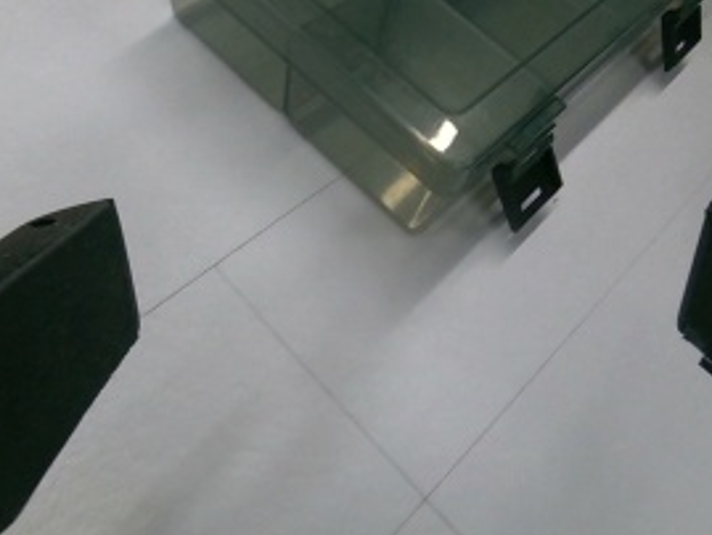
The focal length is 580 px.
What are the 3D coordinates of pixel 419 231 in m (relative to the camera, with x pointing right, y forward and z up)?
(0.022, 0.197, 0.012)

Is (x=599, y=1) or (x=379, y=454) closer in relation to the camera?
(x=379, y=454)

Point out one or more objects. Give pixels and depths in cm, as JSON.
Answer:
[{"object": "latch", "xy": [528, 186], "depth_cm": 19.3}, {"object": "box", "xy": [443, 48], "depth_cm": 18.9}]

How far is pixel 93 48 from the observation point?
20.8 cm

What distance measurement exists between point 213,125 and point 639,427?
0.174m

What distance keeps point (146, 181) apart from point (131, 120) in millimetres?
25

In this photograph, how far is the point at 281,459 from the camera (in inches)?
6.29

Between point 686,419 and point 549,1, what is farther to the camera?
point 549,1

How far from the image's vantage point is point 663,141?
23.4 centimetres

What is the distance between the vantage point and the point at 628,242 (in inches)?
8.26

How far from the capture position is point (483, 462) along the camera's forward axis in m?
0.168

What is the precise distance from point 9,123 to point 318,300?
0.117 meters

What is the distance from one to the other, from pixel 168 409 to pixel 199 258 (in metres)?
0.047

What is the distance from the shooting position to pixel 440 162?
0.156 meters

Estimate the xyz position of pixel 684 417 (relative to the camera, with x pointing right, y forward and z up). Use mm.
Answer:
(108, 184, -49)

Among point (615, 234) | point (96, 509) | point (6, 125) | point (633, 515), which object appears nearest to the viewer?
point (96, 509)

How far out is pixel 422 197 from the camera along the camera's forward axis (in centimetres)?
17.8

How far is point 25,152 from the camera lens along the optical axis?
0.187 m
